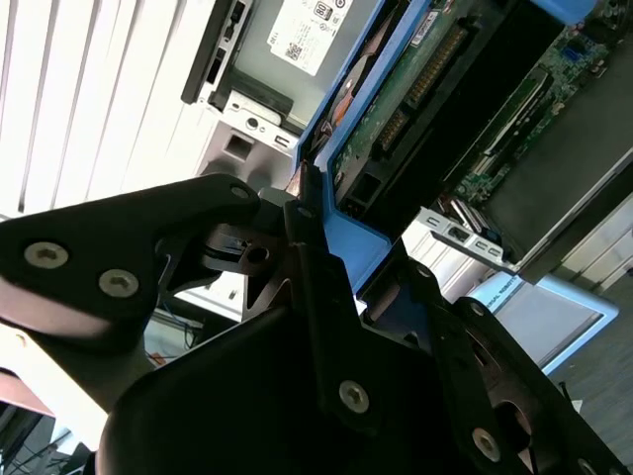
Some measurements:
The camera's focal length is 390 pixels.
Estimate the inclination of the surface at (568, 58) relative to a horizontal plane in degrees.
approximately 14 degrees
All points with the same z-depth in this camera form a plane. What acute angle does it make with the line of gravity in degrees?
approximately 59 degrees
